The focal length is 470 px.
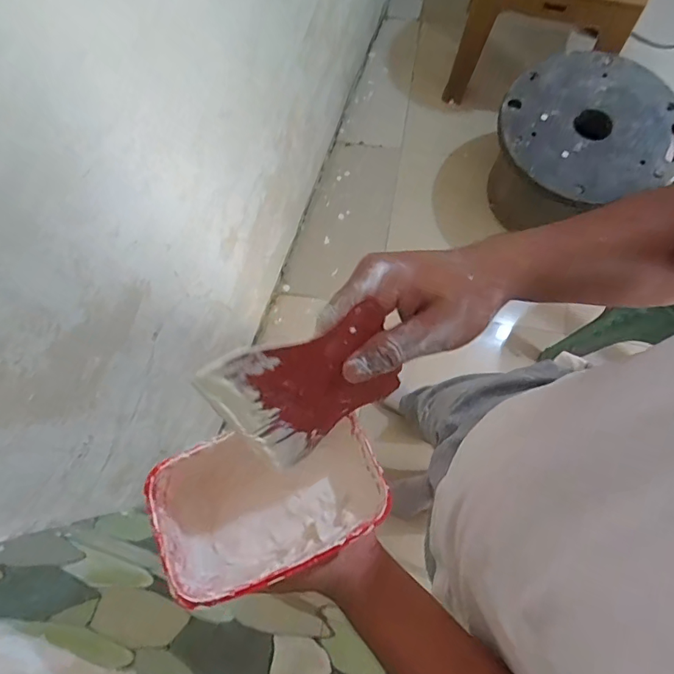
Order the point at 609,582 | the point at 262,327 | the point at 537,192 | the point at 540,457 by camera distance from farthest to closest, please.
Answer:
1. the point at 262,327
2. the point at 537,192
3. the point at 540,457
4. the point at 609,582

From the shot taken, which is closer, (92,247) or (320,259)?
(92,247)

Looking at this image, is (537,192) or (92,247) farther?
(537,192)

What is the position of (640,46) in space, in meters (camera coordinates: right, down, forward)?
(1.158, -1.111, 1.780)

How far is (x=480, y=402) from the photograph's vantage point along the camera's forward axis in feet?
2.186

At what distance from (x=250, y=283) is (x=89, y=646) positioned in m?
0.981

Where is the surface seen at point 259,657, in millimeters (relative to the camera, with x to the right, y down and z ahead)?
(-92, 381, 555)

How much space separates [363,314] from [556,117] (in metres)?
1.353

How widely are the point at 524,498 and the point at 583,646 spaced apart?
3.94 inches

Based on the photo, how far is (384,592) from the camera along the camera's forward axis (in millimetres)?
372

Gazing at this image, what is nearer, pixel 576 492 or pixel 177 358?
pixel 576 492

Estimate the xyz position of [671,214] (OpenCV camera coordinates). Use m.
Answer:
(0.243, -0.089, 0.339)

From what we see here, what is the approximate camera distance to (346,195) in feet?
5.462

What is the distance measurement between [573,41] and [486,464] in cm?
198.8

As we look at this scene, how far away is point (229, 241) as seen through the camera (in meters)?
1.104

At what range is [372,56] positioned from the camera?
1736 mm

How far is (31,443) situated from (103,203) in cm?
34.7

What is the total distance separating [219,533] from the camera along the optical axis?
372mm

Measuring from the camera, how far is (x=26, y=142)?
495mm

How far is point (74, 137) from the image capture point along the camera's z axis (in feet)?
1.860

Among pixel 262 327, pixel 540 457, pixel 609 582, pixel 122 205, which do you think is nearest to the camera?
pixel 609 582

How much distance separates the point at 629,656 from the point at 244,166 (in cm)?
104.6

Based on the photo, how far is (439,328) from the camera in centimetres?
26.4
